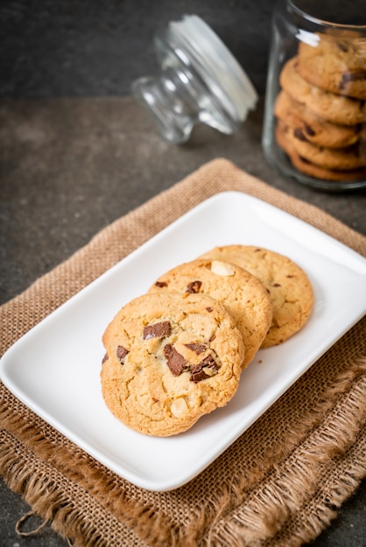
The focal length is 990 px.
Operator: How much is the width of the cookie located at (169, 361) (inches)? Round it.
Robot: Looks like 3 inches.
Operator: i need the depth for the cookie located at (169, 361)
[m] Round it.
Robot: About 0.46 metres.
